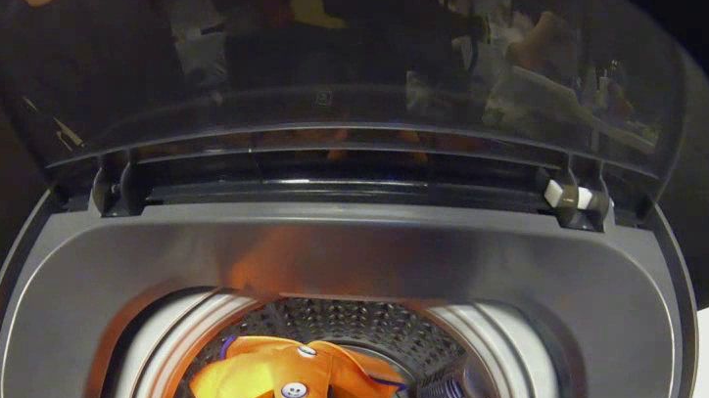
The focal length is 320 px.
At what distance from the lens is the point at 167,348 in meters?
0.158

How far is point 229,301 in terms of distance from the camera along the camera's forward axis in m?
0.187

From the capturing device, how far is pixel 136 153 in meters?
0.140

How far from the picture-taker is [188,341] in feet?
0.546

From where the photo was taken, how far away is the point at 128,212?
5.26 inches

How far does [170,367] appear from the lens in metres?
0.152

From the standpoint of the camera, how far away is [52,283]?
0.107m

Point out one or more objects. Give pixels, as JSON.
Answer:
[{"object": "top-loading washing machine", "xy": [344, 255]}]

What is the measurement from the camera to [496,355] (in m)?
0.169
